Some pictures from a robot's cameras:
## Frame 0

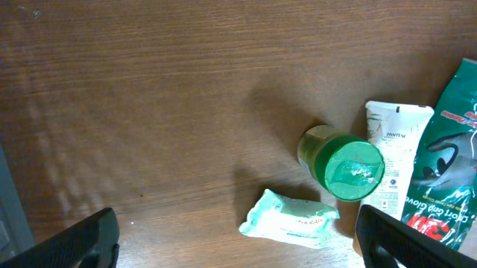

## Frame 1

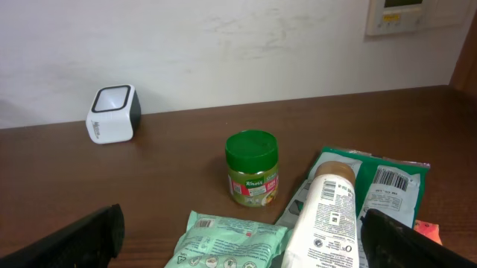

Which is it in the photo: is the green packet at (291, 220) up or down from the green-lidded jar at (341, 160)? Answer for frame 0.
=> down
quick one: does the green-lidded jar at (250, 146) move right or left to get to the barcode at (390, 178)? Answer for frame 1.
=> right
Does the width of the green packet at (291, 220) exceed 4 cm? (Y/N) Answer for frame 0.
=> Y
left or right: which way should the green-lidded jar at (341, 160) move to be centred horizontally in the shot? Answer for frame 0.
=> left
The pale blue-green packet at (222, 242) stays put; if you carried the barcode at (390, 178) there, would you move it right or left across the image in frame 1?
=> left
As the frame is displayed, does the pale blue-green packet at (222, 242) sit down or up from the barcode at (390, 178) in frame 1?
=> down
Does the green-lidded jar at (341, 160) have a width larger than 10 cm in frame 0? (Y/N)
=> N
